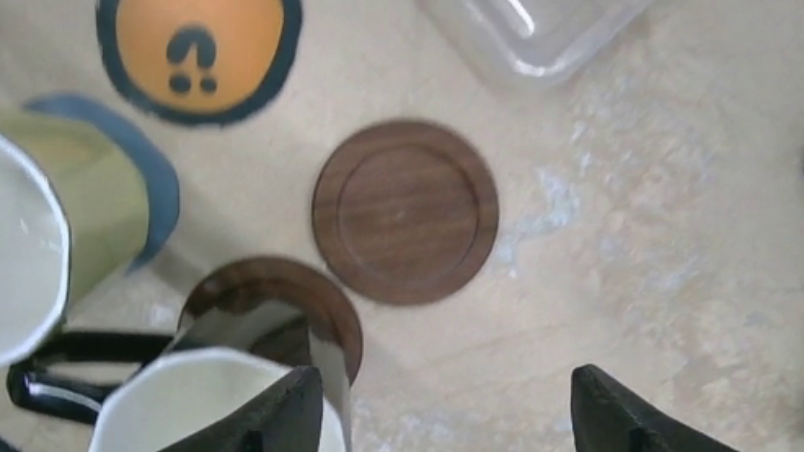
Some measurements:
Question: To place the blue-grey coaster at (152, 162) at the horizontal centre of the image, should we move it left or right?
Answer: Right.

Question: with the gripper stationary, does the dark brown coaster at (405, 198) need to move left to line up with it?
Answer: No.

